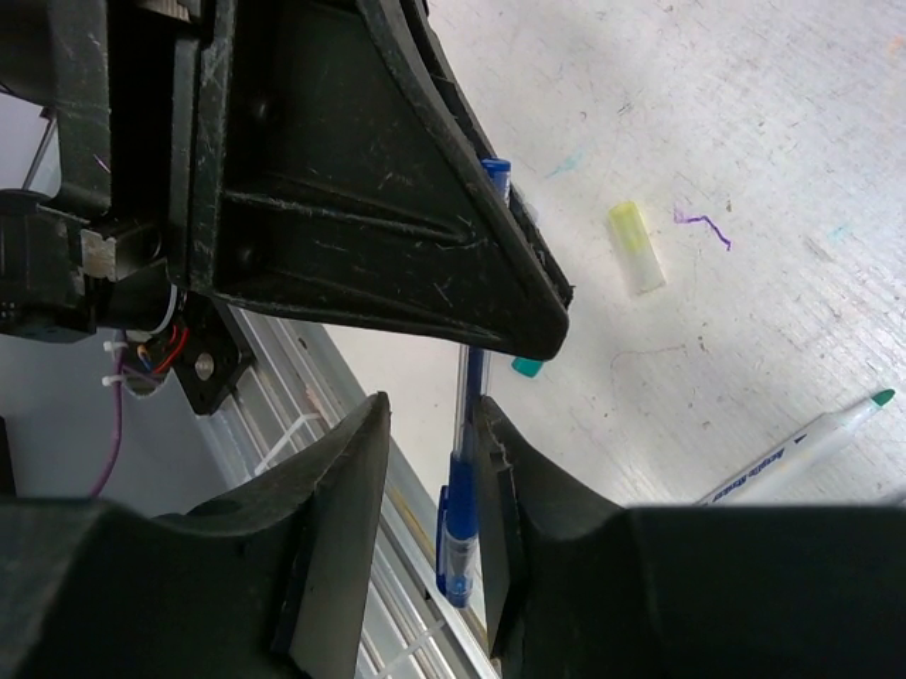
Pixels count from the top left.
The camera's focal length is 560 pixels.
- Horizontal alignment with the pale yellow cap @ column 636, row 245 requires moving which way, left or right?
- Right.
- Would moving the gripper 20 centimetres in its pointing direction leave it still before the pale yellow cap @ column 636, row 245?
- No.
